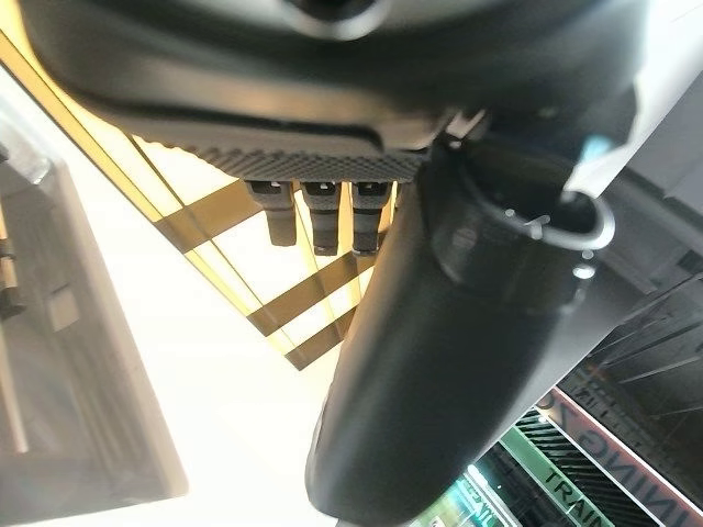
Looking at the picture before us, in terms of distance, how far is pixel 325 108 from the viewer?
0.050 m

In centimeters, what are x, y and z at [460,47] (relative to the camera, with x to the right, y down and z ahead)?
(1.2, -3.0, 4.3)

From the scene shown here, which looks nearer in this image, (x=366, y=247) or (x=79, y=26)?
(x=79, y=26)

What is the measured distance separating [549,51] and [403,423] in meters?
0.067

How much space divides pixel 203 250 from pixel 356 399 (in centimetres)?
83.0

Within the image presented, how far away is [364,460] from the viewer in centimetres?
7.8

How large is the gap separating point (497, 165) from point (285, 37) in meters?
0.036

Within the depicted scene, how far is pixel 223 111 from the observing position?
0.051m

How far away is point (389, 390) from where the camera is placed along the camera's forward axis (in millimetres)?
67

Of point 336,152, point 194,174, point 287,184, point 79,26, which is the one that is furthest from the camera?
point 194,174

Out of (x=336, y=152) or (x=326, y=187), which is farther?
(x=326, y=187)

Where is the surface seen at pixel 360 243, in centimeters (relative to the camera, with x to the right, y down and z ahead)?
(-0.2, -1.7, 15.1)

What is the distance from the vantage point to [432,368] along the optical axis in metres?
0.063

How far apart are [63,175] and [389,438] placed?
50.0 cm

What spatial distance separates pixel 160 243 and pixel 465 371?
0.719 metres

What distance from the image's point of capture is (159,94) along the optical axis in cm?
4.8

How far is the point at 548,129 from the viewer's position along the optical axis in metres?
0.051

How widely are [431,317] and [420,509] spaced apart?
0.059 metres

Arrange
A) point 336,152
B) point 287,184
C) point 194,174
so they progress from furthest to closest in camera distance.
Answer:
1. point 194,174
2. point 287,184
3. point 336,152

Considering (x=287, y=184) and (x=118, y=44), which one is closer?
(x=118, y=44)

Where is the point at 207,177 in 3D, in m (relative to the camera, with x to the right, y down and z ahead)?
(-0.335, -0.219, 0.709)

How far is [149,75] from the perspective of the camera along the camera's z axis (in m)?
0.046

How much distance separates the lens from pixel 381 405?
7.0cm
